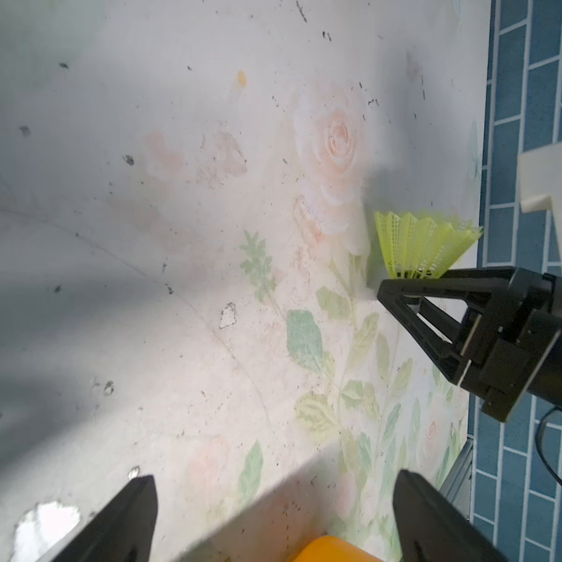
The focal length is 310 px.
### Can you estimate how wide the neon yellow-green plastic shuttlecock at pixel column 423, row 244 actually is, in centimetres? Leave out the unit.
4.0

